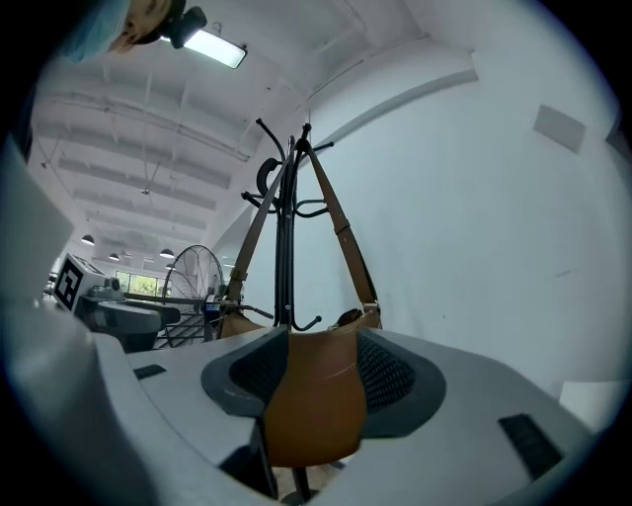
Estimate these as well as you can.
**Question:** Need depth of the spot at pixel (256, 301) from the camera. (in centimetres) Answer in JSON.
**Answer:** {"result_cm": 124.0}

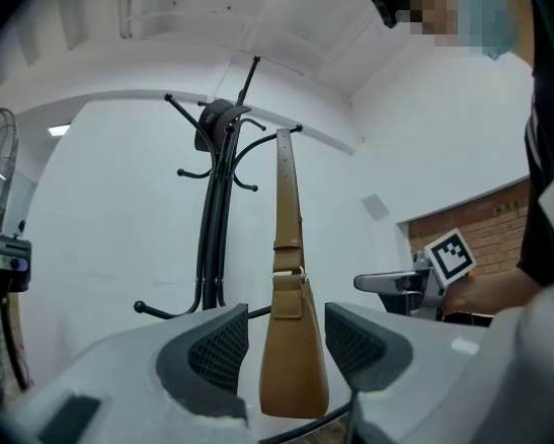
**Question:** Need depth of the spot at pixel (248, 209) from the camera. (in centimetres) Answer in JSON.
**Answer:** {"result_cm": 76.5}

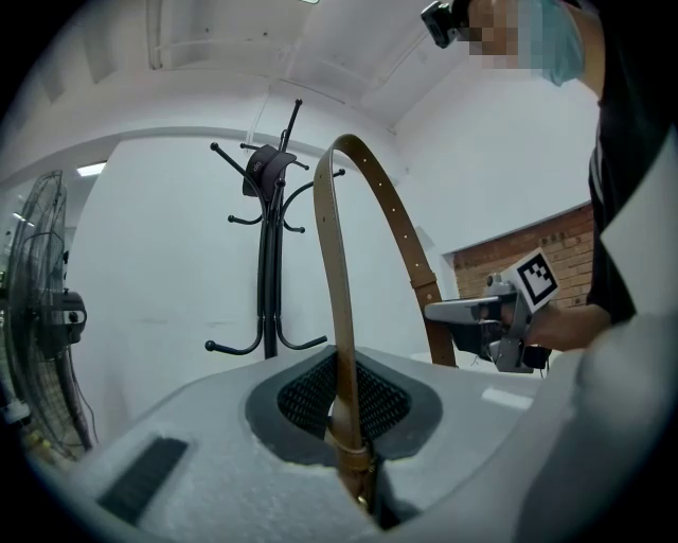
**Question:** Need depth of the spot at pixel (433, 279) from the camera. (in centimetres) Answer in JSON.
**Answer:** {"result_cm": 22.0}

